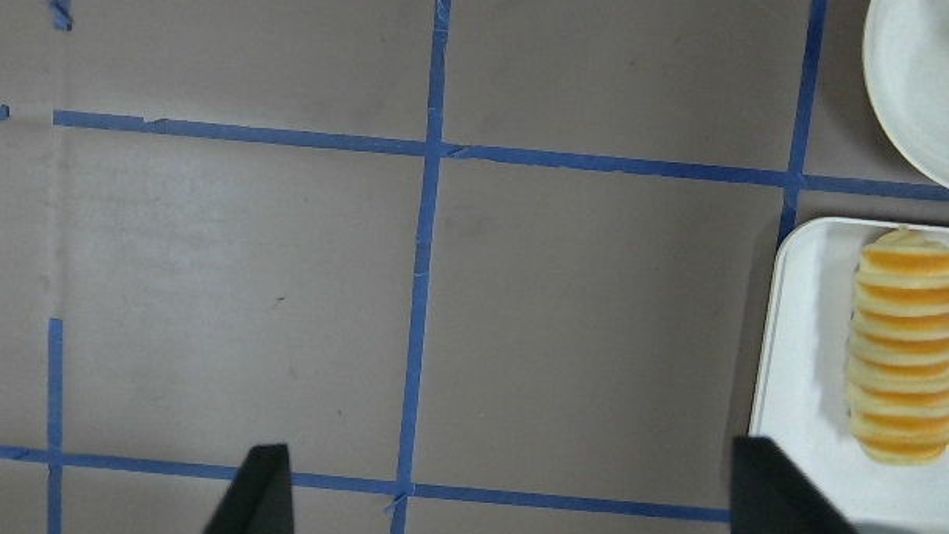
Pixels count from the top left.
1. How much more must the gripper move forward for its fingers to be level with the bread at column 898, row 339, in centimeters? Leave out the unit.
28.7
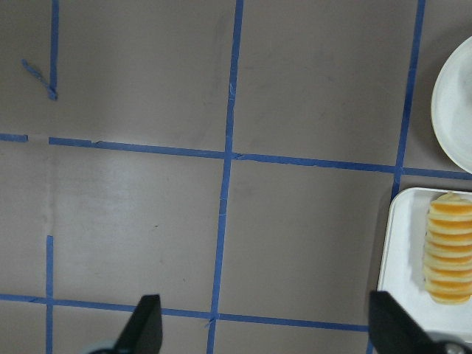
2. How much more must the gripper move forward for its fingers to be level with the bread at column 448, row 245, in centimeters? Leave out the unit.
28.7
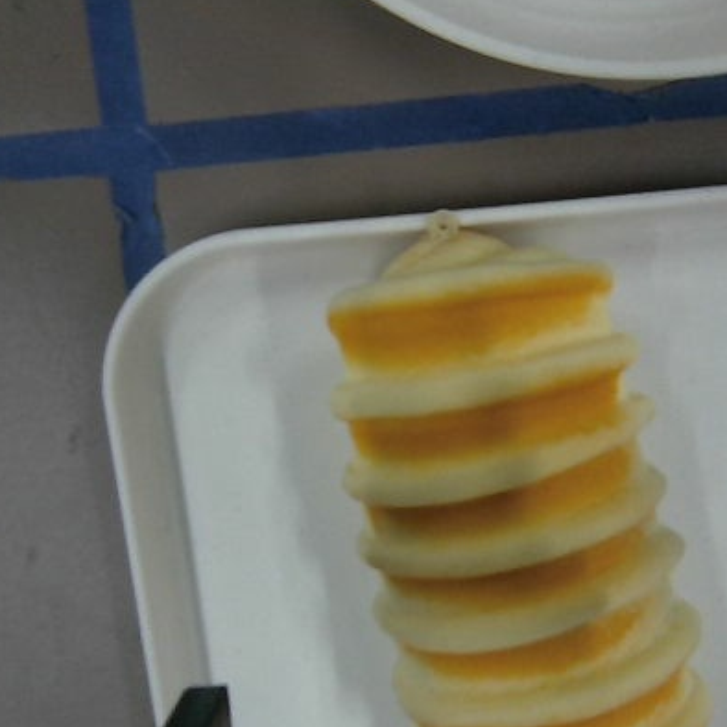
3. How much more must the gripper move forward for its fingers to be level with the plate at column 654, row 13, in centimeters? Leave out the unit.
2.8
